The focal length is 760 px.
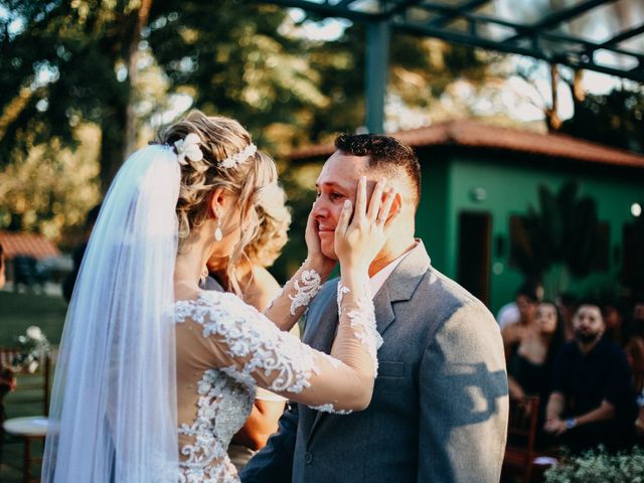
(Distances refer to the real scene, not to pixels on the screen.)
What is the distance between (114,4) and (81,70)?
7.15 metres

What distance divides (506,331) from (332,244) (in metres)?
6.38

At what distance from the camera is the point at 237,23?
15094 millimetres

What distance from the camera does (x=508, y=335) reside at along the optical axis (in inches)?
327

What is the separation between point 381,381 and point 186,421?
0.57 metres

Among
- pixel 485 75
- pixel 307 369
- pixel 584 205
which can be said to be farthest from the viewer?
pixel 485 75

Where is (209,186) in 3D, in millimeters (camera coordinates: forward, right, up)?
(2230, -331, 162)

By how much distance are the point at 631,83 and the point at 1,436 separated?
6.04 metres

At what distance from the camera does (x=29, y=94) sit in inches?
466

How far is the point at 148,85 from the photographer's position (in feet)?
54.3

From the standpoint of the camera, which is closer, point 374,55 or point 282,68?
point 374,55

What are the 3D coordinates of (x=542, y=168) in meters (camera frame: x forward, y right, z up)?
(17.91, 5.23, 1.73)

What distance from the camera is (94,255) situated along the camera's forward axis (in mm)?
2283

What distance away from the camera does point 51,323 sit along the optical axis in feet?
54.7

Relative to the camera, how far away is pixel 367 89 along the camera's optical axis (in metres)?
8.01

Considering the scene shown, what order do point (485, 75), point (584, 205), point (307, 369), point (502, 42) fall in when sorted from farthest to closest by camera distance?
1. point (485, 75)
2. point (584, 205)
3. point (502, 42)
4. point (307, 369)

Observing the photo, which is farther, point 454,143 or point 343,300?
point 454,143

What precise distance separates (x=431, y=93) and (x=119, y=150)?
41.1 feet

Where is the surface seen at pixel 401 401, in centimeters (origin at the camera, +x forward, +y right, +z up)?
(211, 22, -45)

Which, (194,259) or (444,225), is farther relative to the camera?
(444,225)

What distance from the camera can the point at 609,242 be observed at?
729 inches

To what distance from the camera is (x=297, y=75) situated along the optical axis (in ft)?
57.1

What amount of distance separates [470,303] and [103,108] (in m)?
11.2
